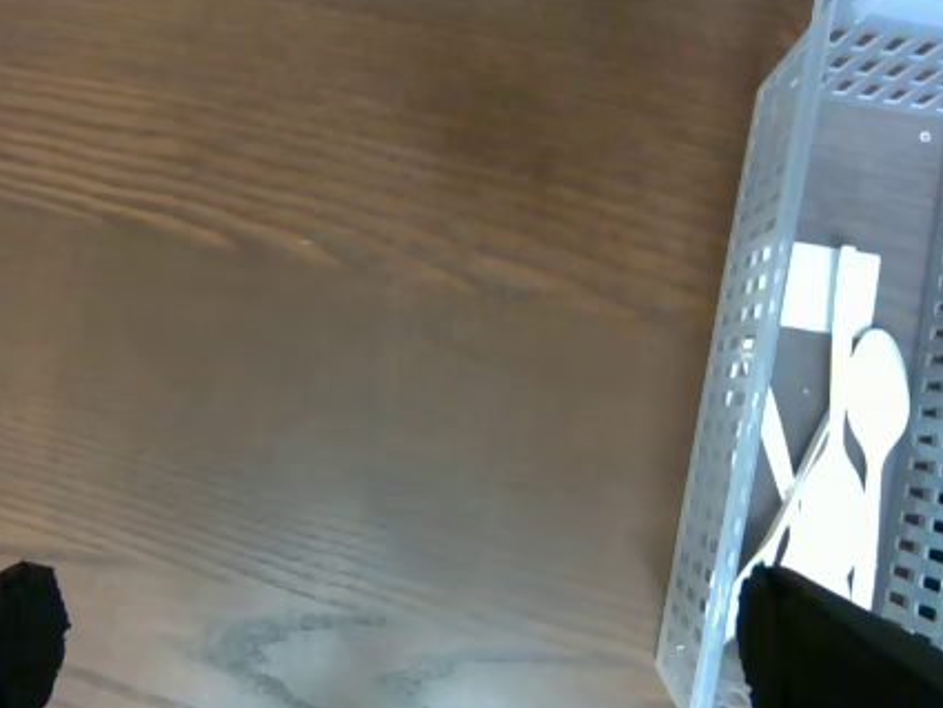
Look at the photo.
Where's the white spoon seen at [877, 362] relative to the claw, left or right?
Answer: right
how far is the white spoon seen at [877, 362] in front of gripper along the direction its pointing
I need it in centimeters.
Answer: 25.8 cm
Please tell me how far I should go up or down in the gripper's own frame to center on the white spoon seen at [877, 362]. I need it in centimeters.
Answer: down 9.7 cm
